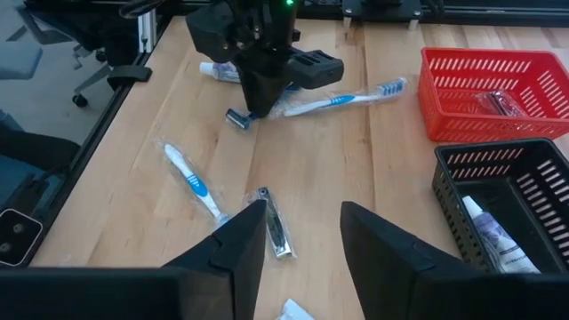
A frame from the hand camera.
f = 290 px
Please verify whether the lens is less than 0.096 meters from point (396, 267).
yes
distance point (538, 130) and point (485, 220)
0.121 meters
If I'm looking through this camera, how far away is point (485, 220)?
0.259 meters
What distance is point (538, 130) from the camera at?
0.294 meters
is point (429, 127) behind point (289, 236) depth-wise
yes
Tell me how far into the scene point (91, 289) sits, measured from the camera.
0.034 meters
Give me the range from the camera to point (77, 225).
0.296 meters
